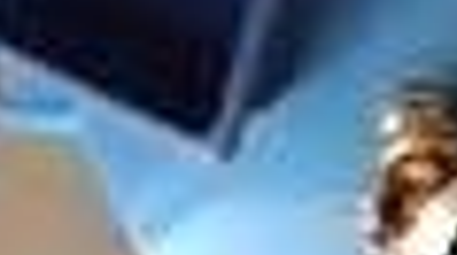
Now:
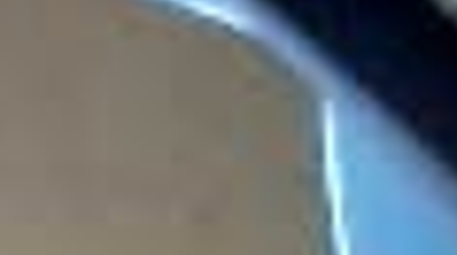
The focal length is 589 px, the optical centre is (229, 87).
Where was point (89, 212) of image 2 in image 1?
out of view
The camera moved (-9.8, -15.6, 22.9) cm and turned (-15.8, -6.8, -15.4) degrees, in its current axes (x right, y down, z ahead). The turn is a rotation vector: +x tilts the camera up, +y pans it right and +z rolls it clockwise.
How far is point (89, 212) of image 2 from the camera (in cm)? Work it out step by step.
Same point in image 1: out of view, so can't triangulate
Estimated depth ≈ 164.3 cm
